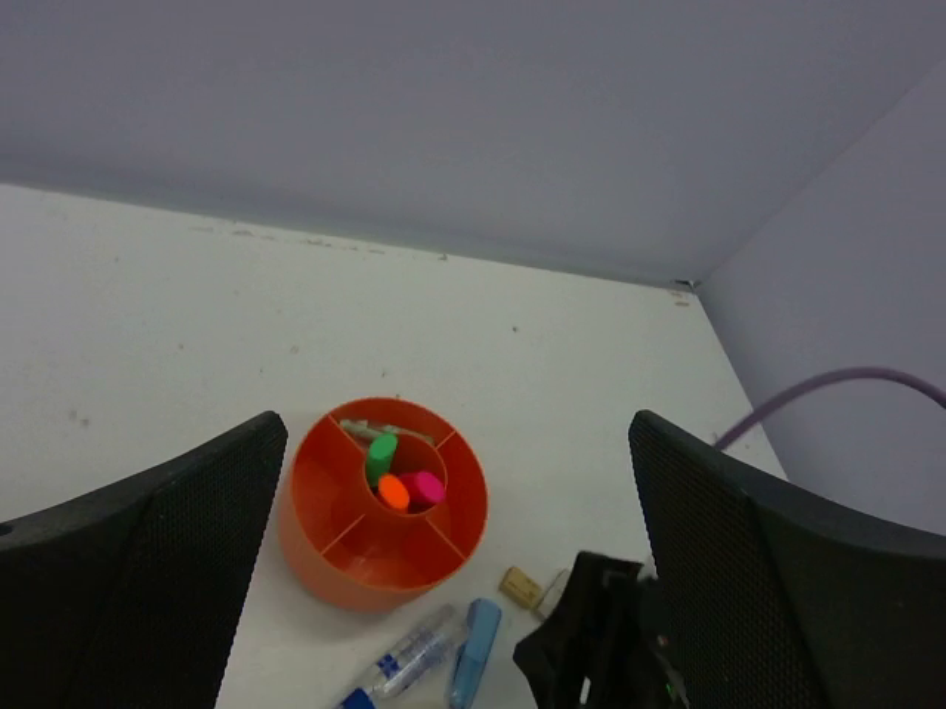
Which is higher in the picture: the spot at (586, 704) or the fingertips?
the fingertips
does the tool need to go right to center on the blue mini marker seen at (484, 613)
yes
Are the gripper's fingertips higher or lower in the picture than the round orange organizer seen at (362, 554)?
higher
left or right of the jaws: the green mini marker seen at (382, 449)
left
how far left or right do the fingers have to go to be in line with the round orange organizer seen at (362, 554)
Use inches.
3.2 inches to the left
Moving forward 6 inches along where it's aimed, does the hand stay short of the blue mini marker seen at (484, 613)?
no
